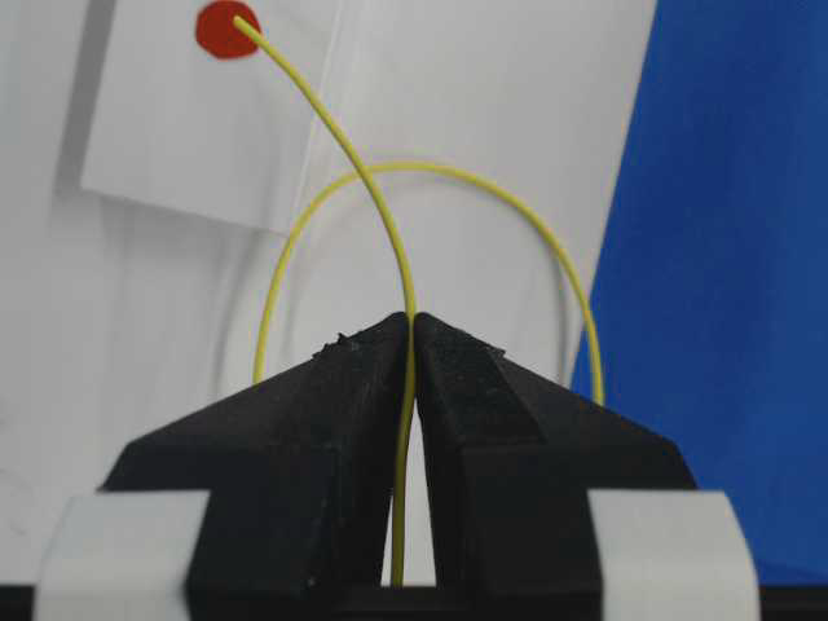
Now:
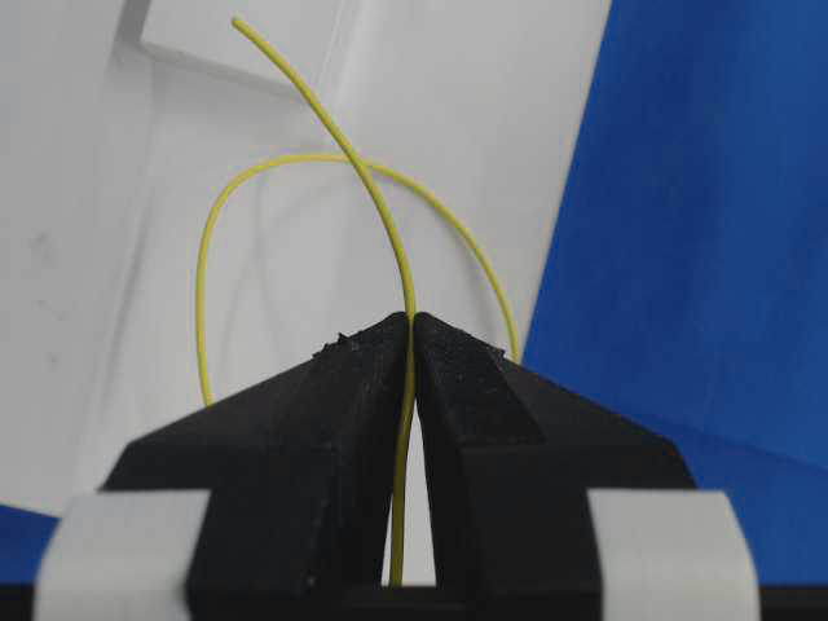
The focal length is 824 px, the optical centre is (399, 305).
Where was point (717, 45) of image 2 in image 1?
[774, 111]
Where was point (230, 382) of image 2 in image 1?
hidden
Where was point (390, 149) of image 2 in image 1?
[385, 270]
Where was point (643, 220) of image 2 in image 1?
[686, 327]
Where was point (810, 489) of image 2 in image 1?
out of view
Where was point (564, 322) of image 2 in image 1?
hidden
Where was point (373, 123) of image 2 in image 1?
[364, 242]
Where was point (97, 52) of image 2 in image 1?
[37, 186]
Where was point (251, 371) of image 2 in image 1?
hidden
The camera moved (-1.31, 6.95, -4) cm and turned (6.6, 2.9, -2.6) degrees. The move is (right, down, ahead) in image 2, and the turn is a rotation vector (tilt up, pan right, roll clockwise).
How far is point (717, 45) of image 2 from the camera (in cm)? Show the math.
Match in image 1: (774, 111)
Lens distortion: small
Corrected for the turn = (774, 111) rotated by (-6.6, -2.9, 2.6) degrees = (724, 227)
Shift in y = 227 - 45 = 182 px
Pixels from centre = 227 - 305 = -78 px
Depth = (focal length × move down - pixels from centre × move ahead) / shift = (824 × 6.95 - (-78) × (-4)) / 182 = (5726.8 - 312) / 182 = 5414.8 / 182 = 29.8 cm
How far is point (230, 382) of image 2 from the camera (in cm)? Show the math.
Match in image 1: hidden, so can't triangulate
Depth ≈ 27.0 cm
